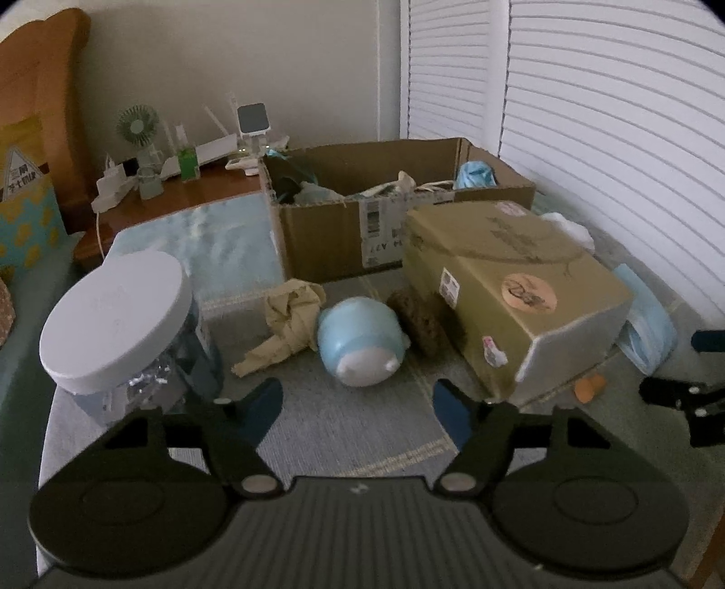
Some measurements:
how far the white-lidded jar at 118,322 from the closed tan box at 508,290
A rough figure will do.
19 centimetres.
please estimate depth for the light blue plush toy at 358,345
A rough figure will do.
16 centimetres.
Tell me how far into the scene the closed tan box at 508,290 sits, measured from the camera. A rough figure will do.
15 centimetres.
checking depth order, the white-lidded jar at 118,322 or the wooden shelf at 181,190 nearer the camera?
The white-lidded jar.
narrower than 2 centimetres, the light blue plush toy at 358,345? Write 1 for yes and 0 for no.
0
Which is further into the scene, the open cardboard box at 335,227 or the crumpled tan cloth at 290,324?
The open cardboard box.
